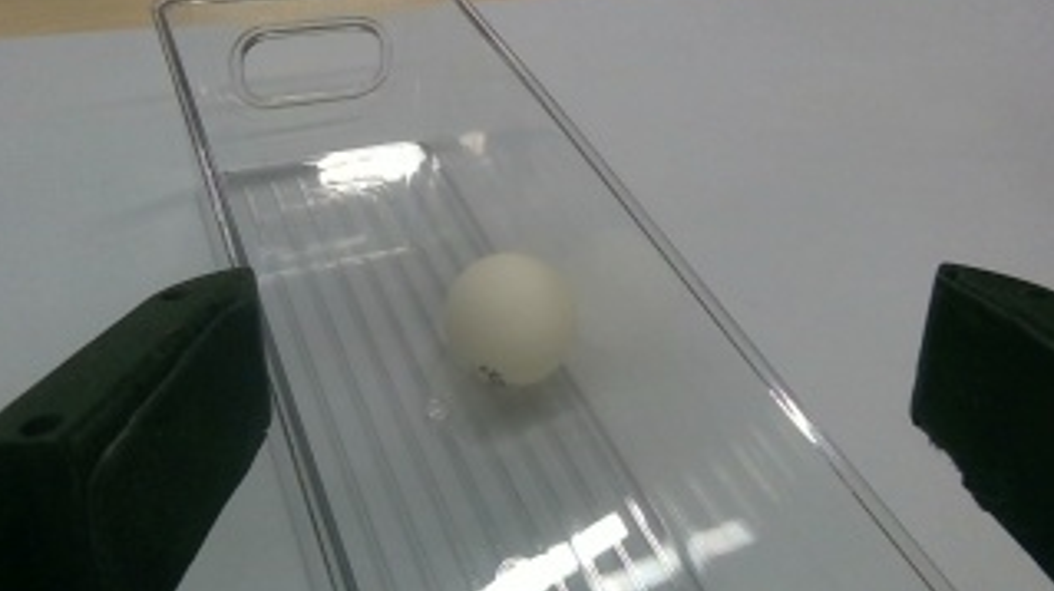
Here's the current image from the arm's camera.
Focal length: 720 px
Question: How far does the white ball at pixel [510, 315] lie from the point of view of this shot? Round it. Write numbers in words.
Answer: twenty centimetres

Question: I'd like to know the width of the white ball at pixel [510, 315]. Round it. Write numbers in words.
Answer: four centimetres

